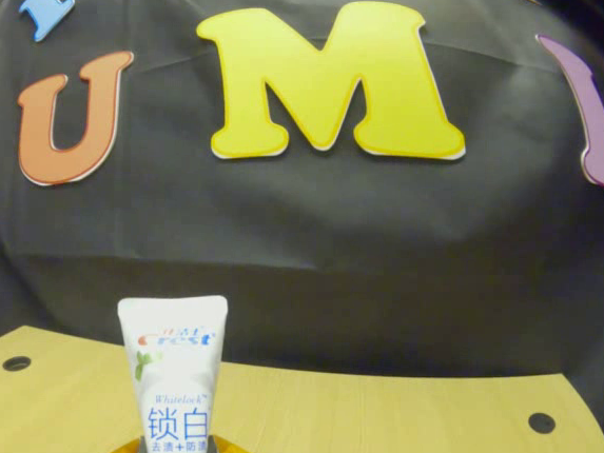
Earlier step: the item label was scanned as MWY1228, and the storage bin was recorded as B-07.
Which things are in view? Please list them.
Toothpaste tube, colourful letters, dark backdrop, wooden surface

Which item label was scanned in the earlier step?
MWY1228

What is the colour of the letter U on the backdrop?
The letter U is orange.

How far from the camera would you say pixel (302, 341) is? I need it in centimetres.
60.5

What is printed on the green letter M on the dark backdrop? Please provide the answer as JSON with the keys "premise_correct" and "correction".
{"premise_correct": false, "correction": "The letter M is yellow rather than green, and nothing legible is printed on it."}

